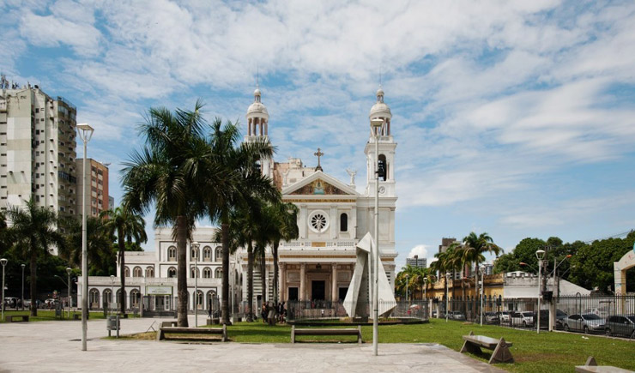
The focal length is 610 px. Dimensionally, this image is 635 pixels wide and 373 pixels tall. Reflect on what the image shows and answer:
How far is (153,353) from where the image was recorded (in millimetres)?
17406

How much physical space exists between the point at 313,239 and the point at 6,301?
38.3m

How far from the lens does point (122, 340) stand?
22734 mm

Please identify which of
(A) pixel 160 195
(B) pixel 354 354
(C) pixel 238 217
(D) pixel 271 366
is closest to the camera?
(D) pixel 271 366

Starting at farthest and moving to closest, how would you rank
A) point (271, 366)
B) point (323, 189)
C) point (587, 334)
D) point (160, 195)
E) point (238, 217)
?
point (323, 189)
point (238, 217)
point (587, 334)
point (160, 195)
point (271, 366)

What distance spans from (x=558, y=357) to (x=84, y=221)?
15.1m

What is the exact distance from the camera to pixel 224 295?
30156 millimetres

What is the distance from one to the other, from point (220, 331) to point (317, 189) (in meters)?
50.5

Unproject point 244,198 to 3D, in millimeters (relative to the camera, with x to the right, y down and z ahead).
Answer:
(-3438, 570, 28984)

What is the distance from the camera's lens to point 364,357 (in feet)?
54.6

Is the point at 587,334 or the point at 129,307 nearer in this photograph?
the point at 587,334

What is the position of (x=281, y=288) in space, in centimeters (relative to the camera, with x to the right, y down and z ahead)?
(-393, 1128, 6750)

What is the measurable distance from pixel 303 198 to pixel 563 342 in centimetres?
5026

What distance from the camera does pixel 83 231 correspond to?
20141mm

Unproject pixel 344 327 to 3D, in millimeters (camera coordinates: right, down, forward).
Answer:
(1459, 7597, 33000)

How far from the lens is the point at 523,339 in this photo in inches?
982

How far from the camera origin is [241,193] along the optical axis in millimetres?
28016

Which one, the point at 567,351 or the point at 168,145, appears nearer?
the point at 567,351

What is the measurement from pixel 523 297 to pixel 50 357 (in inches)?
2326

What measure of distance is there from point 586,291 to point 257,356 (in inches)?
2366

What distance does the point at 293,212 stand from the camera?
50.7 m

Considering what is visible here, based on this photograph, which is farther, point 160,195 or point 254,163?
point 254,163

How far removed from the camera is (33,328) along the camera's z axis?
32312 mm
